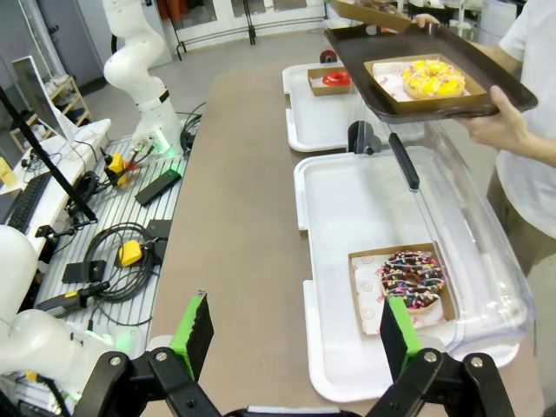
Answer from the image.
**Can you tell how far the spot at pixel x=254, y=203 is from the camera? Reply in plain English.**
0.611 metres, roughly.

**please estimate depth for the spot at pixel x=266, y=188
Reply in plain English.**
Looks like 0.634 metres.

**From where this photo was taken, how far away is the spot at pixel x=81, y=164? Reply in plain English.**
Maybe 0.976 metres.

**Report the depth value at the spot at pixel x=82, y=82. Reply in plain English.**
Maybe 3.567 metres.

